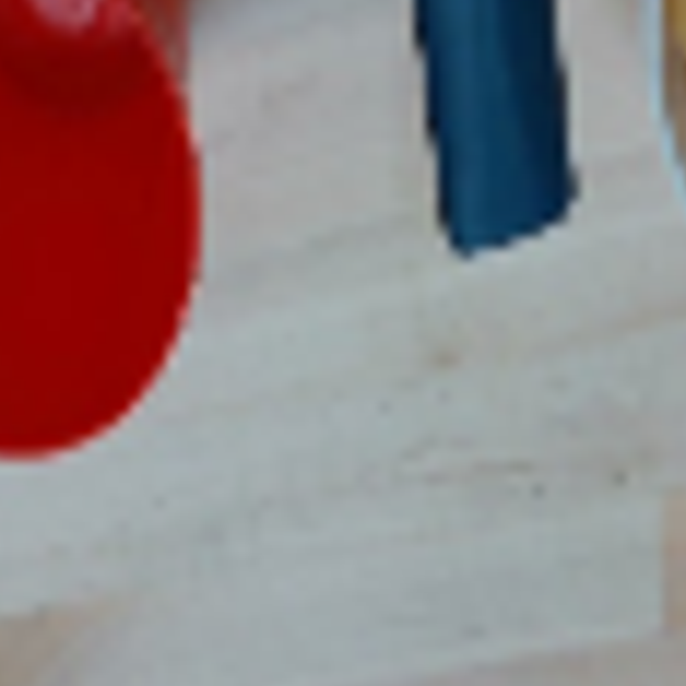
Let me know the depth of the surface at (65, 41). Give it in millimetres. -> approximately 326 mm
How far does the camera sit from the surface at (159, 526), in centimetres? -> approximately 37.7 cm
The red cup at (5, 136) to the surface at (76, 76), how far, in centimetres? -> approximately 2.1 cm
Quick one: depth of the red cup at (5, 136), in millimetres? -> approximately 314 mm
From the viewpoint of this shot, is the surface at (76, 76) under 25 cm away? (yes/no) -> no
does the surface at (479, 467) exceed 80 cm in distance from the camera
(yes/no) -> no
